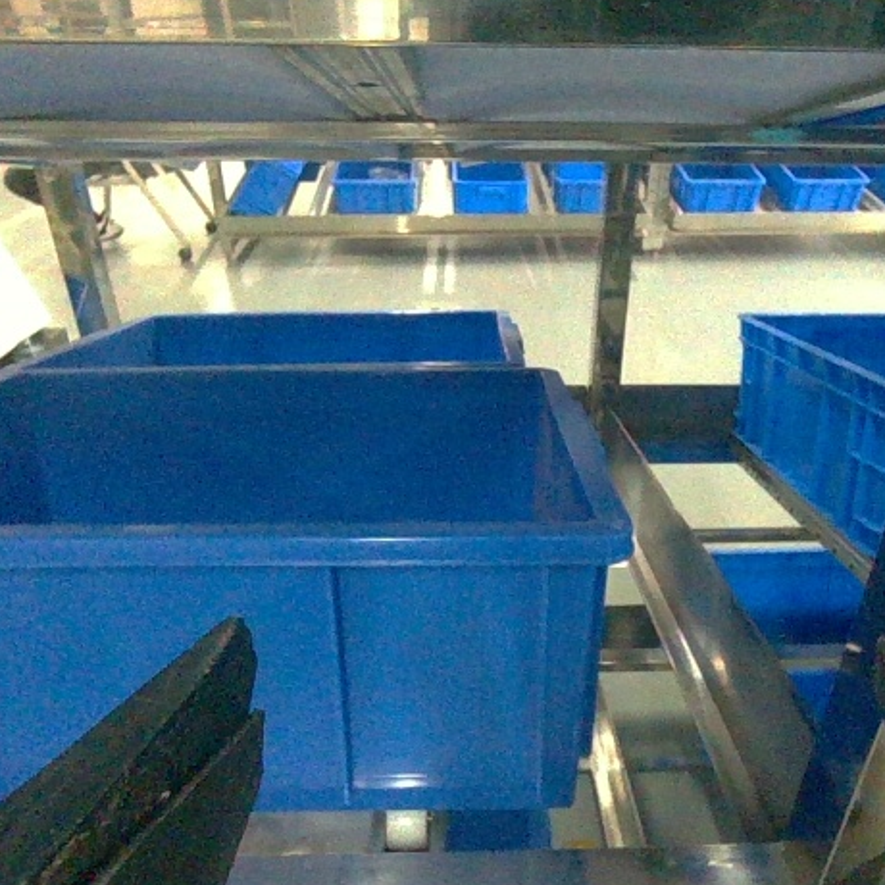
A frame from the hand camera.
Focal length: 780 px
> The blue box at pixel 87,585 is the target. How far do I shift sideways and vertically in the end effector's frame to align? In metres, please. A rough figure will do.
Aligning the claw with the blue box at pixel 87,585 in the tool frame takes 0.20 m left and 0.16 m down.
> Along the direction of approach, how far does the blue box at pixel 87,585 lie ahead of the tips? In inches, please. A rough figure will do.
Something like 8 in.
